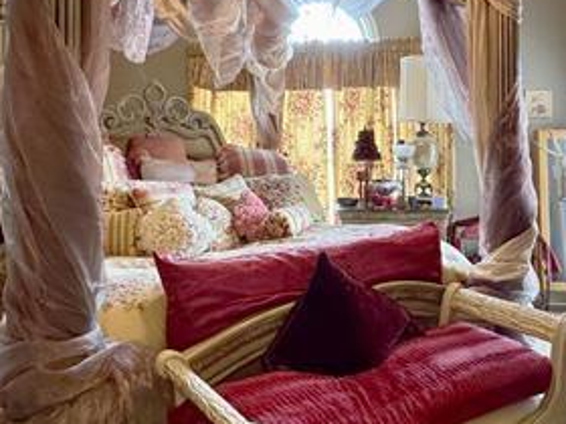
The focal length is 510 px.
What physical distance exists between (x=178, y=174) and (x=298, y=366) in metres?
1.96

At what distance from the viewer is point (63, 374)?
5.27 feet

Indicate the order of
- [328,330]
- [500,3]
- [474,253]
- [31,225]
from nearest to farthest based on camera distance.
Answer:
[31,225], [328,330], [500,3], [474,253]

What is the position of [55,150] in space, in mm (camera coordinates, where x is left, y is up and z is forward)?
(699, 199, 1529)

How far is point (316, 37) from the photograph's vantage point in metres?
4.33

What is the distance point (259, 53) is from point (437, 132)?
7.52ft

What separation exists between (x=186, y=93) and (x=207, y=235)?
2190mm

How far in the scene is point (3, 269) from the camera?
8.05 ft

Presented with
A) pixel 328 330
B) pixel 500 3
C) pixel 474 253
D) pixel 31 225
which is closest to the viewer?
pixel 31 225

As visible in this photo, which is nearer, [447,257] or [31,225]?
[31,225]

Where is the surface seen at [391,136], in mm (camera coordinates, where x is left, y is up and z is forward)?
(-935, 692, 4381)

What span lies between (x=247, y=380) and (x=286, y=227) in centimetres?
127

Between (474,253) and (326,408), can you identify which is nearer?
(326,408)

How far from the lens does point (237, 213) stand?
298 cm

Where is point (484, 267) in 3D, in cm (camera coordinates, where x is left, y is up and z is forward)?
(-96, -24, 252)

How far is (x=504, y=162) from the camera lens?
2.48m

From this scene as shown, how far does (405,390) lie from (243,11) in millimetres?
1817

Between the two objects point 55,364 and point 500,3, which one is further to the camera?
point 500,3

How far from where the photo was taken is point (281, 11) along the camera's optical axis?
2447 millimetres

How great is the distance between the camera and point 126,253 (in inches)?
100

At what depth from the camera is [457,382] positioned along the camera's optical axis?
1.79 m

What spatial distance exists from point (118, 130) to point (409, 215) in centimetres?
223

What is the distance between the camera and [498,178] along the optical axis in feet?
8.18
